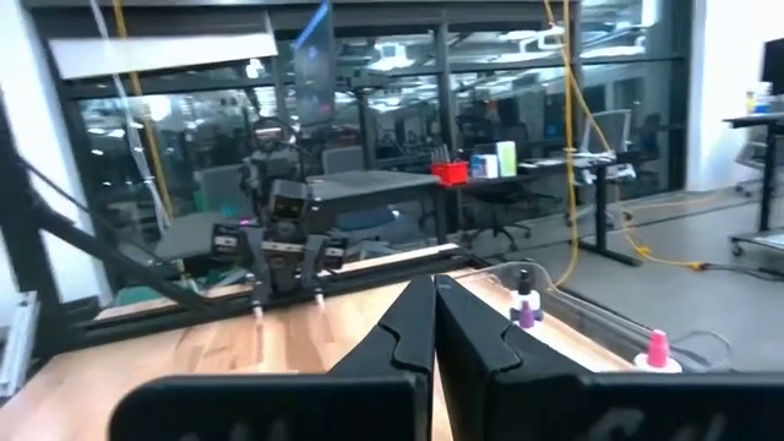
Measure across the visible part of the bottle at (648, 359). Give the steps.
Actual size ≈ 2.6 cm
Edge pixels: (636, 366), (669, 350)
Size in the image = sqrt((669 - 636)^2 + (366 - 350)^2) = 37 px
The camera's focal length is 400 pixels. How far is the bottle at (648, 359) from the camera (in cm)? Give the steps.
Distance = focal length * actual size / size in the image = 400 * 2.6 / 37 = 28.1 cm
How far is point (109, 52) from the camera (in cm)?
306.5
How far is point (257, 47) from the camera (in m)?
3.30
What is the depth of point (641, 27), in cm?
422.5
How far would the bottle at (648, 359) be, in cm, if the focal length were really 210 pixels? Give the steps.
Distance = focal length * actual size / size in the image = 210 * 2.6 / 37 = 14.8 cm
